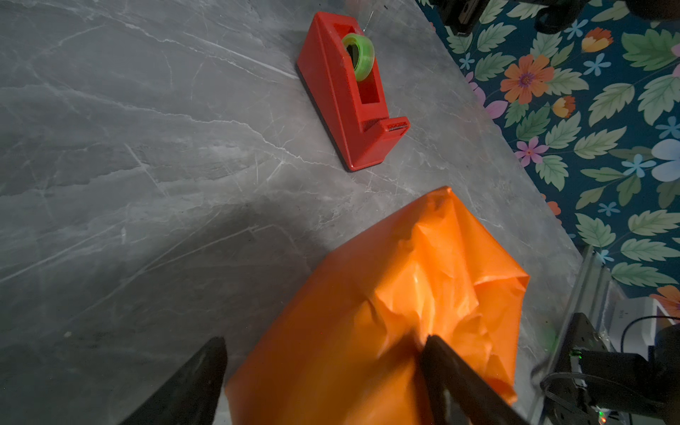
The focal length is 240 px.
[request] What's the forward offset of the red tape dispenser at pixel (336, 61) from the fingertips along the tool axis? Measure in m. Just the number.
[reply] 0.22
